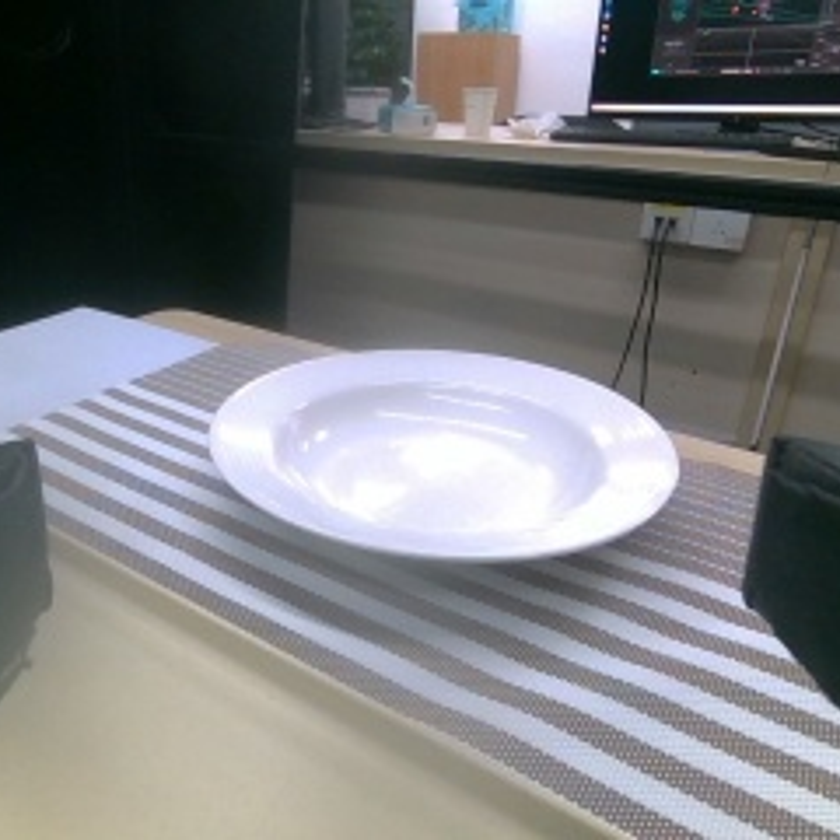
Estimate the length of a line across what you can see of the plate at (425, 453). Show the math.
Real size ≈ 20.3 cm
Opposite edges: (210, 439), (678, 472)
Apparent size = √((678 − 210)² + (472 − 439)²) = 469 px
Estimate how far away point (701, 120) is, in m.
1.57
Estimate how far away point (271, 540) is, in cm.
33.3
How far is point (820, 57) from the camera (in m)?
1.42
